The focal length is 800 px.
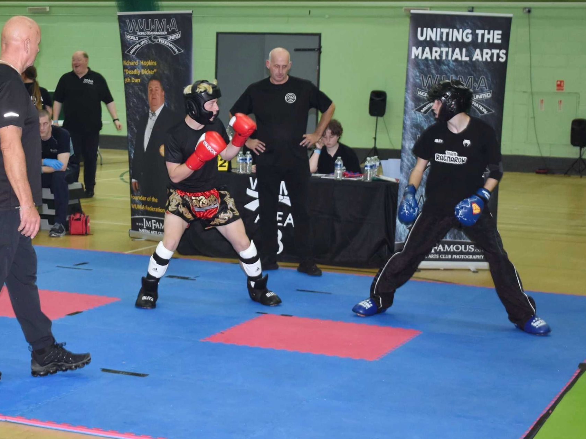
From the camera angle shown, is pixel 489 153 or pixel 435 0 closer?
pixel 489 153

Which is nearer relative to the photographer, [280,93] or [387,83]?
[280,93]

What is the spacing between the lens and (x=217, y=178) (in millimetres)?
5868

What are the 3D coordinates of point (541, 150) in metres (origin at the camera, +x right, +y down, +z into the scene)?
(5.31, -1.47, 17.23)

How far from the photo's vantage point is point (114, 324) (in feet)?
17.8

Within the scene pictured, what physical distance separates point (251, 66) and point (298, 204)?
39.0 ft

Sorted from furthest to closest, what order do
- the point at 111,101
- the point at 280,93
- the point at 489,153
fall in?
the point at 111,101
the point at 280,93
the point at 489,153

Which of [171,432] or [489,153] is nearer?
[171,432]

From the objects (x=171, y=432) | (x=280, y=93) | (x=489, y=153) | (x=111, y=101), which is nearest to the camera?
(x=171, y=432)

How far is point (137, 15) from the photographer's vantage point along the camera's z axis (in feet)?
27.0

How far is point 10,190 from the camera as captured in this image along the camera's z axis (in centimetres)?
396

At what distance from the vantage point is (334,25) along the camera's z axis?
1789 cm

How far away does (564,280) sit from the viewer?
23.9 feet

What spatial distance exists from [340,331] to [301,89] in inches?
99.3

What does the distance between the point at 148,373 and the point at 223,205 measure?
169cm

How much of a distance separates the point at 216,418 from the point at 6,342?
5.92 ft

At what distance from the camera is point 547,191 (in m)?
14.1

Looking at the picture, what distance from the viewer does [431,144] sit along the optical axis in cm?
554

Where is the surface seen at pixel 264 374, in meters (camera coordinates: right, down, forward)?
(-0.16, 0.86, 4.47)

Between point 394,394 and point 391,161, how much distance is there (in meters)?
4.36

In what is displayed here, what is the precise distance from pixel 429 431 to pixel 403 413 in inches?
9.3

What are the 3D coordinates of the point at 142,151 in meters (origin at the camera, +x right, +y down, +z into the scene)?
(-1.56, -0.70, 8.26)

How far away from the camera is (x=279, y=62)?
271 inches
